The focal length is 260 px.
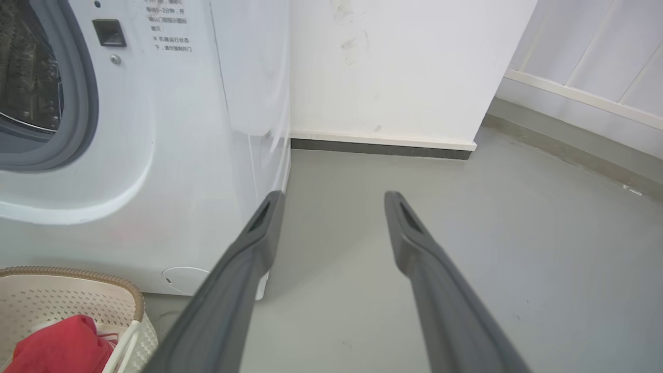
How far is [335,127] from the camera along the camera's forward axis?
923 millimetres

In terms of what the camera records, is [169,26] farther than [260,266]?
Yes

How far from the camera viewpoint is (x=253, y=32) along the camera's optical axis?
32.0 cm

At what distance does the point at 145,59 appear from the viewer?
0.214 m

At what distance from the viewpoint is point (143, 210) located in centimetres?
33.2

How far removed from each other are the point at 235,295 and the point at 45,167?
420 mm

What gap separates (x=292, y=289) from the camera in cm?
55.2

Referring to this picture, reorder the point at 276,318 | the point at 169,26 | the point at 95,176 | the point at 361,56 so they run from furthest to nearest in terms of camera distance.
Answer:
the point at 361,56, the point at 276,318, the point at 95,176, the point at 169,26

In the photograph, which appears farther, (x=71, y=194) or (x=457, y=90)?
(x=457, y=90)

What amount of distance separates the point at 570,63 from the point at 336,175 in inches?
46.86

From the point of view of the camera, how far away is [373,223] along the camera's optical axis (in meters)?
0.716

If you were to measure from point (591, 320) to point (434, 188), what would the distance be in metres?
0.486

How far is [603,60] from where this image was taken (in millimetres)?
1028

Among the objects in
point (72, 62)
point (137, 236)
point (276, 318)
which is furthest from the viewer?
point (276, 318)

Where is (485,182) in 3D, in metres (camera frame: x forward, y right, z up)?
(0.893, 0.541, 0.003)

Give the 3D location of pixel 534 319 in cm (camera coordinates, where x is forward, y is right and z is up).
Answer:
(52.7, 43.3, -29.0)

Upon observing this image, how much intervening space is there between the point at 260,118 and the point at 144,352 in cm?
38.4

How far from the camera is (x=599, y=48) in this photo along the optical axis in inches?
40.07

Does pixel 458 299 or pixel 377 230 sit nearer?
pixel 458 299

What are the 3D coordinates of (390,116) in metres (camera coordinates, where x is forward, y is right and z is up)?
(0.891, 0.209, 0.232)

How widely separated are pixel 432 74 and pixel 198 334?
909 mm

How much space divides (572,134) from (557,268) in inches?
33.73

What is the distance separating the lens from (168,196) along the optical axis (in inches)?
12.42
